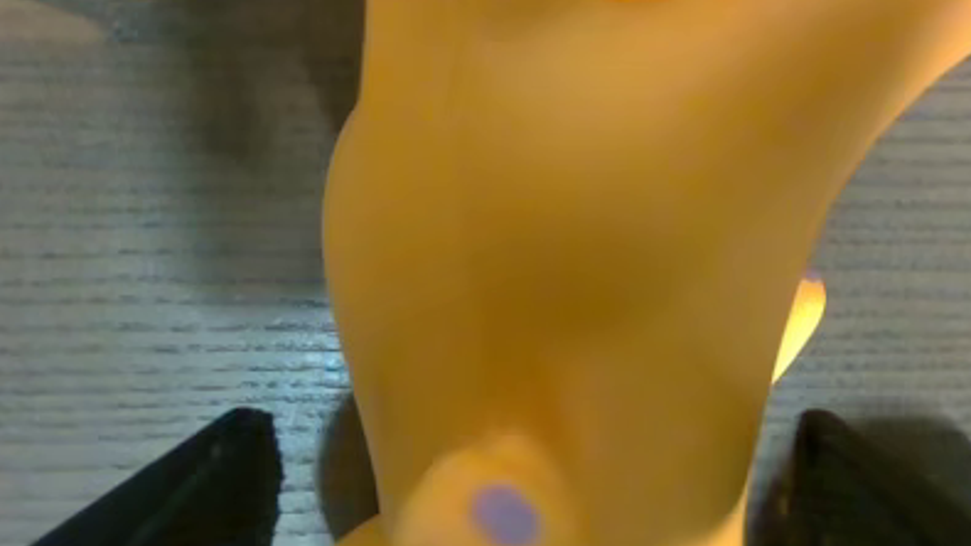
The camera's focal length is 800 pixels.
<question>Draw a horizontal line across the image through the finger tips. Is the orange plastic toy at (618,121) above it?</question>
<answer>Yes.</answer>
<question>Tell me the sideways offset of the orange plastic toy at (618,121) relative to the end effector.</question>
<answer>Looks like 1 centimeter to the right.</answer>
